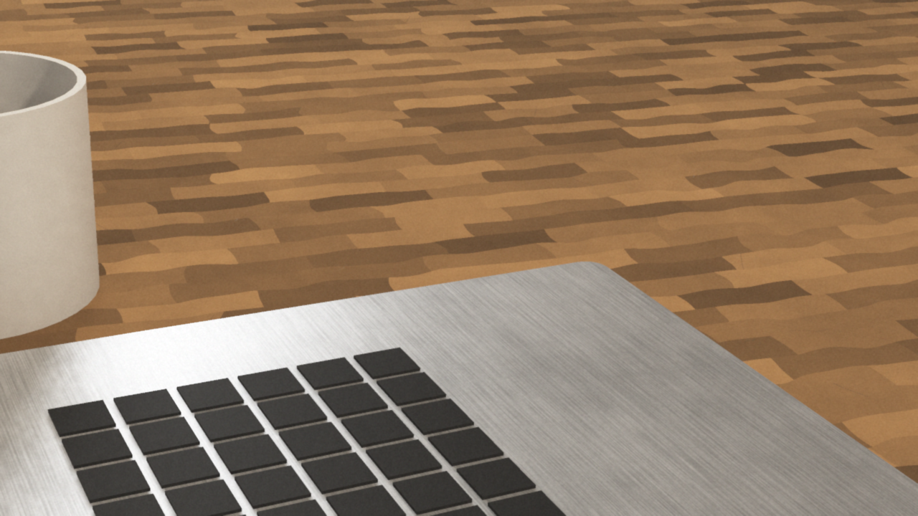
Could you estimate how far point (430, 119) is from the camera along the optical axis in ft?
2.476

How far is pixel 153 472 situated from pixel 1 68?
0.216 metres

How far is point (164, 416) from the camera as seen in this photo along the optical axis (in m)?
0.432

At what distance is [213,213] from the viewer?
622 millimetres

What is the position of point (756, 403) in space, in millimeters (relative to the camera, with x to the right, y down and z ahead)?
(90, 44, 452)

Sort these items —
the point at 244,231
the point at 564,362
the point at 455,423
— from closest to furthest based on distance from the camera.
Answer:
1. the point at 455,423
2. the point at 564,362
3. the point at 244,231

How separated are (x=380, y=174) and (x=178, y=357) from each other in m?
0.222

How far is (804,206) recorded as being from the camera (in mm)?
651

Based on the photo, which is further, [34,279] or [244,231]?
[244,231]

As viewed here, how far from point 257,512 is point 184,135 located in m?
0.364

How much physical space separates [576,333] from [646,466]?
8.7cm

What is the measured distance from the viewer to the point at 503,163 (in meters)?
0.694

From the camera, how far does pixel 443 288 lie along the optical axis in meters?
0.526

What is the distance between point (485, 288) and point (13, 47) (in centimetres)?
44.7

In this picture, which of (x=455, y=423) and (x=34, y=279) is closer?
(x=455, y=423)

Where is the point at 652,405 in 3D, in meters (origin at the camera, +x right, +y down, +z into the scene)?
(0.058, 0.044, 0.448)

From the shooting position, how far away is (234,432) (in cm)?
42.4

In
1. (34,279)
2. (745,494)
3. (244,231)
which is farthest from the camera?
(244,231)

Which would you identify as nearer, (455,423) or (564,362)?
(455,423)

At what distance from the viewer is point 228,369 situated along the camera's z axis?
46.3 cm

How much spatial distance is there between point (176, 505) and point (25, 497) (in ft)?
0.132

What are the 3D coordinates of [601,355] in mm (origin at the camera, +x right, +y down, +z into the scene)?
(46, 31, 480)

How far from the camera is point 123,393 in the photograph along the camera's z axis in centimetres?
44.6
